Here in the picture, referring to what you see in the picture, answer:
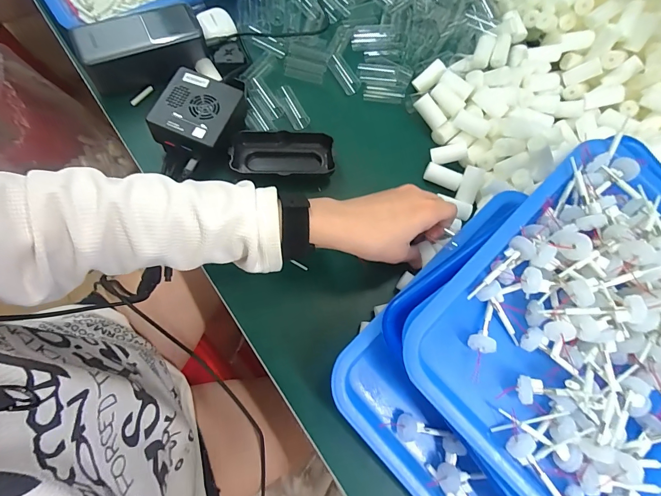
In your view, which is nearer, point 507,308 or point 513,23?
point 507,308

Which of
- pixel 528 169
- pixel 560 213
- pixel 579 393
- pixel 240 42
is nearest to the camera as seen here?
pixel 579 393

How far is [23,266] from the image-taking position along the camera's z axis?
8.81 inches

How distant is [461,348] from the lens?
0.298m

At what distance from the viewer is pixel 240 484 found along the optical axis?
49.8 cm

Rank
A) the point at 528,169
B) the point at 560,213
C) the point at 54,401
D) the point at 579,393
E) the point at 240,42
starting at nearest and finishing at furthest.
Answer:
1. the point at 54,401
2. the point at 579,393
3. the point at 560,213
4. the point at 528,169
5. the point at 240,42

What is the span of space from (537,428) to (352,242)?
20.5 cm

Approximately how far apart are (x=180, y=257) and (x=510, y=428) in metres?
0.291

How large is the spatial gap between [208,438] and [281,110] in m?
0.465

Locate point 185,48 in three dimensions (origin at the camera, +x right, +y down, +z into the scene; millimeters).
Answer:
(-163, -223, 402)

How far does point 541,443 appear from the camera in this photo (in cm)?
28.0

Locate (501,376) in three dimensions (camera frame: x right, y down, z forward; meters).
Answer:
(0.141, 0.106, 0.295)

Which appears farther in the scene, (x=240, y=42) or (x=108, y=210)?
(x=240, y=42)

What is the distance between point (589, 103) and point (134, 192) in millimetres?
522

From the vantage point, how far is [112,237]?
0.251 m

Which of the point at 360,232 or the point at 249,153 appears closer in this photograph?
the point at 360,232

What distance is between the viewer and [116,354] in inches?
15.16

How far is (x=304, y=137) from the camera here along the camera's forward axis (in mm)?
400

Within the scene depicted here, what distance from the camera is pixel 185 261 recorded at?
28.5cm

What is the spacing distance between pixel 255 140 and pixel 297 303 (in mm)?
184

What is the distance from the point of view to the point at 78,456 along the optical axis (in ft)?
0.850

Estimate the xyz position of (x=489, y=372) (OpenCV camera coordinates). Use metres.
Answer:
(0.131, 0.103, 0.296)

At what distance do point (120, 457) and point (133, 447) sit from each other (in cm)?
2.4
